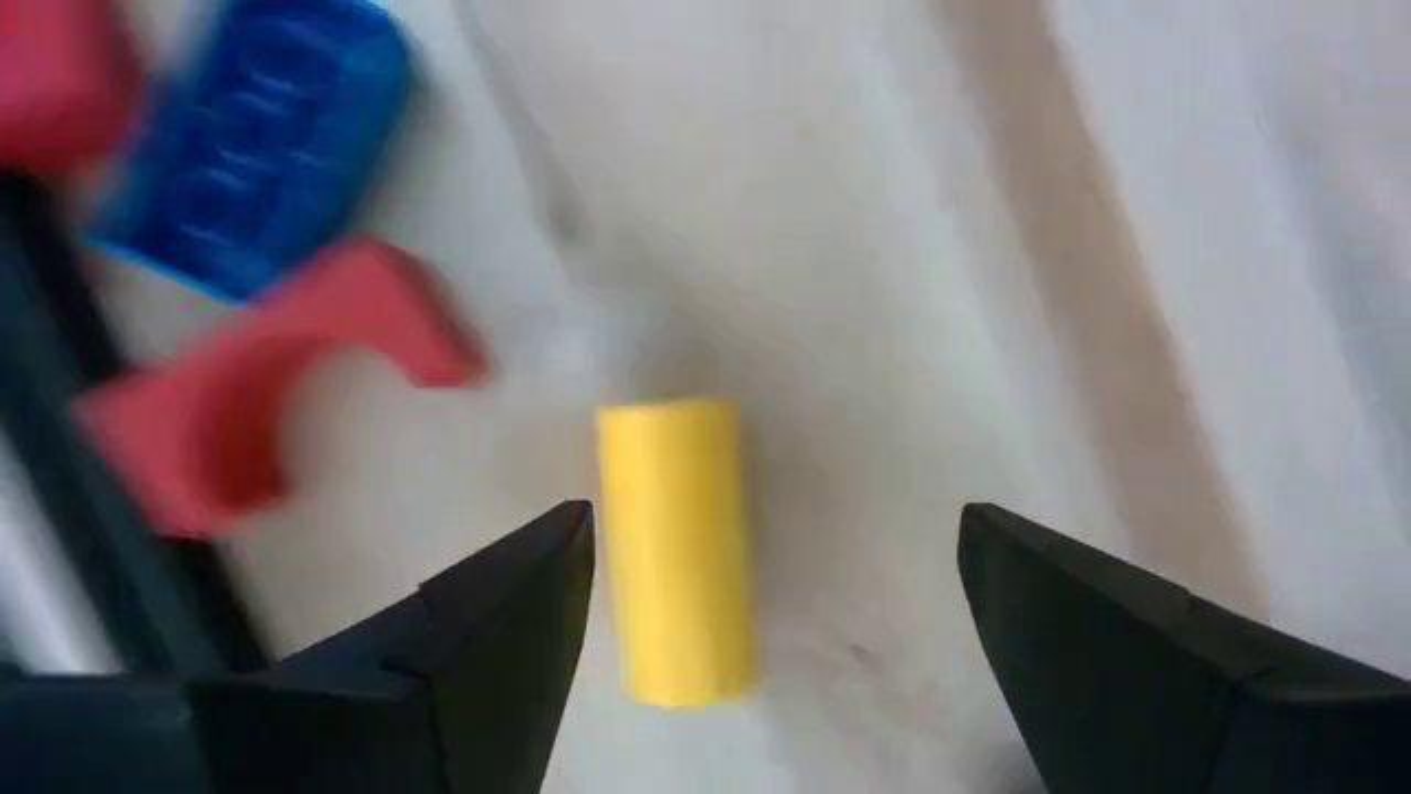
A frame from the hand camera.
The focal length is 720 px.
- width of the yellow cylinder block at pixel x=669, y=442 in scene (meters): 0.029
- real length of the yellow cylinder block at pixel x=669, y=442 (meters): 0.060
